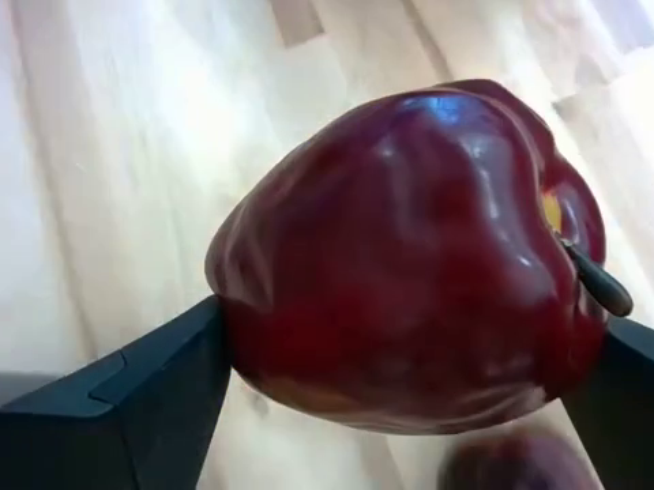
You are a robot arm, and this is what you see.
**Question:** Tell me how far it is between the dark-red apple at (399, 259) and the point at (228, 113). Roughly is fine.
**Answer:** Roughly 20 centimeters.

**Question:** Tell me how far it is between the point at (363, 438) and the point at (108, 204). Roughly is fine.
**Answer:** Roughly 18 centimeters.

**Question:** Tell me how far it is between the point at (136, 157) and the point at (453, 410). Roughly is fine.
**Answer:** Roughly 23 centimeters.

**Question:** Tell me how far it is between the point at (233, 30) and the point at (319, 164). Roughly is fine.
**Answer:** Roughly 22 centimeters.

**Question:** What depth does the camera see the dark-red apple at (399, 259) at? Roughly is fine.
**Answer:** The dark-red apple at (399, 259) sits about 7 centimeters away.

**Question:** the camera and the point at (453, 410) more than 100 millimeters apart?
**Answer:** no

